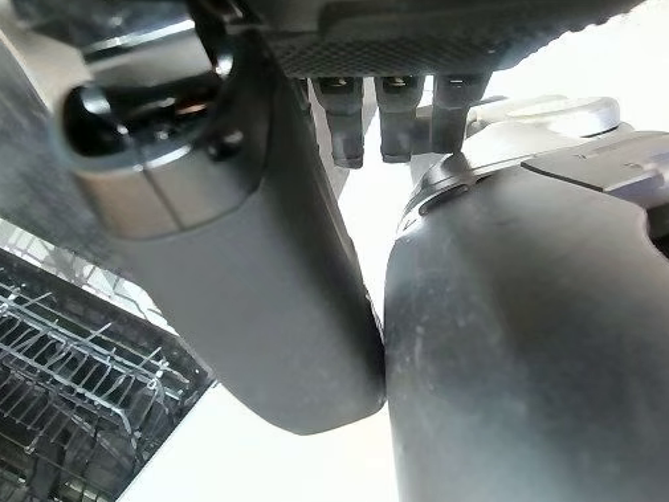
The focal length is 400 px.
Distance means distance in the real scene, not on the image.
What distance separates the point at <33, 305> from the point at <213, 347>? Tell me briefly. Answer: About 65.3 cm, straight-line.
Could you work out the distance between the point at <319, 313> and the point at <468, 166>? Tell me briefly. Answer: 9.5 cm or so.
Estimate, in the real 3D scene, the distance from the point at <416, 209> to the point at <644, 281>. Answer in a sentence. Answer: They're about 7.2 cm apart.
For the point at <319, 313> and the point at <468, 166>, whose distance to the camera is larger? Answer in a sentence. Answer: It would be the point at <468, 166>.
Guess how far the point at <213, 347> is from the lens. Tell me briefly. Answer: Roughly 6.6 cm from the viewpoint.
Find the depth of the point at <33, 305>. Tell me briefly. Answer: Somewhere near 58.6 cm.
